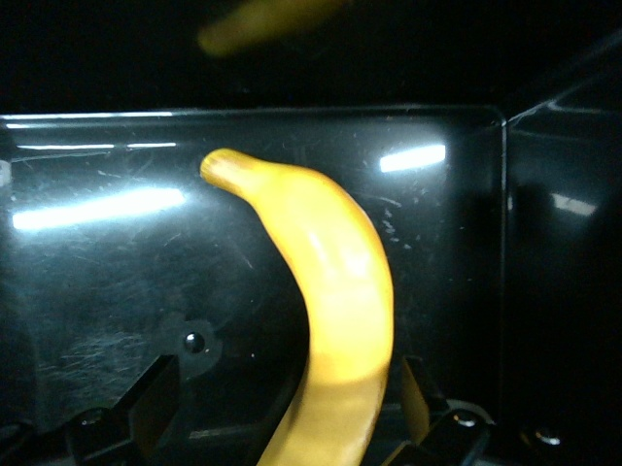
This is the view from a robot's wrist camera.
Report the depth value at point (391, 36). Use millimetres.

about 115 millimetres

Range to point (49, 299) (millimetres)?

about 177 millimetres

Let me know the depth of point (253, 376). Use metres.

about 0.182 metres

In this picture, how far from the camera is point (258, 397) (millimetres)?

about 183 millimetres

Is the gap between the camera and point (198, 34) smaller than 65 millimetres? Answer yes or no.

no

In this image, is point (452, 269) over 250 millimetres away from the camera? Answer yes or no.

no

